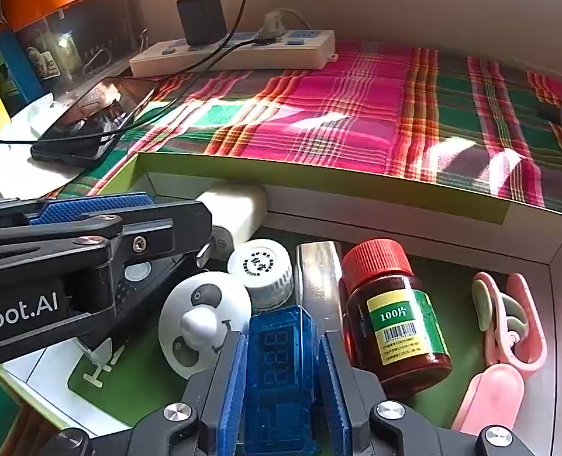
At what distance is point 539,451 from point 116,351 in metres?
0.187

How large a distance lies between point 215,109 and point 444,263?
234mm

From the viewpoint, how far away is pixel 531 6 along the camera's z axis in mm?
286

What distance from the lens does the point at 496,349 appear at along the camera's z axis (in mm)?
118

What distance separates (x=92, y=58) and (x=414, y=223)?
0.566 m

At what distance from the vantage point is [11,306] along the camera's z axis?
48 mm

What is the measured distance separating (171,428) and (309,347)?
60mm

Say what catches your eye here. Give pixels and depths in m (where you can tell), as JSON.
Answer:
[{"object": "white ball-shaped toy", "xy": [203, 323], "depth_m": 0.128}, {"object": "small blue see-through usb meter", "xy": [282, 381]}, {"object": "white round cap", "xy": [261, 270], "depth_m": 0.148}, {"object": "brown bottle", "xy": [393, 323], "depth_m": 0.111}]

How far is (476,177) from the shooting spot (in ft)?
0.675

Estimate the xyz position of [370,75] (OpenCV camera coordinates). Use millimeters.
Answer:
(89, -154, 330)

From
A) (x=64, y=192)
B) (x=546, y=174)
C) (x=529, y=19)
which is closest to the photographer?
(x=546, y=174)

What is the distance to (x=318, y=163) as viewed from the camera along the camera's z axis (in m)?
0.231

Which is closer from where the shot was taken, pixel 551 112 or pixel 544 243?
pixel 544 243

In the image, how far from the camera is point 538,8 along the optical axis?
11.11 inches

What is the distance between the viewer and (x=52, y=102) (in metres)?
0.302

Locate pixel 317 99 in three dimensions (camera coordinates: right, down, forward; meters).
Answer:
(0.031, -0.111, 0.295)

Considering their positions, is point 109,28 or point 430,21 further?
point 109,28

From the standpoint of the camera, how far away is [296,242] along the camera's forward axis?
182 mm
